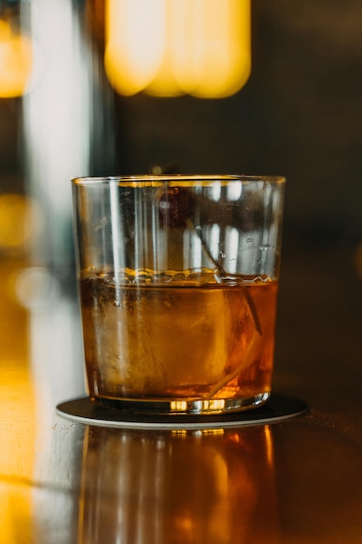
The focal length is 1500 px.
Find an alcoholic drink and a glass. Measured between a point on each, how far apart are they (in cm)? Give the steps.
Alcoholic drink: at (178, 335), depth ≈ 59.5 cm
Glass: at (178, 288), depth ≈ 59.8 cm
Offset in the image plane ≈ 1.9 cm
Depth offset = 59.8 - 59.5 = 0.3 cm
Total distance = √(offset in the image plane² + depth offset²) = √(1.9² + 0.3²) = 1.9 cm
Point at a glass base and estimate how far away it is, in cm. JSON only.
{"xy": [184, 404], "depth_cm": 59.6}
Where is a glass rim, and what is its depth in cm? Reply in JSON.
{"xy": [174, 179], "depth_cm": 59.5}
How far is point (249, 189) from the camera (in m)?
0.610
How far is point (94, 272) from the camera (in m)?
0.620
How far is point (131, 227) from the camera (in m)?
0.601
